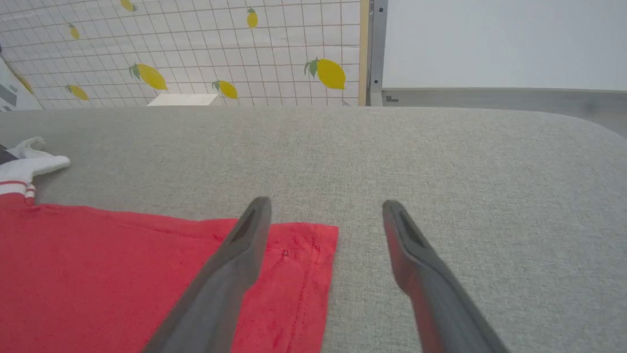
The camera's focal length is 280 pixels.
The depth of the lemon-patterned grid wall at (x=206, y=32) is 80cm.
The 3D distance between the white panel at (x=522, y=32) and the point at (x=452, y=133) comes to 80cm.
As far as I can tell, the point at (x=412, y=24) is 85cm from the camera.
Along the camera's viewing axis, the white panel at (x=522, y=32) is 82cm out.
The actual distance between the point at (x=122, y=267) and the lemon-patterned grid wall at (x=206, y=32) is close to 78cm.
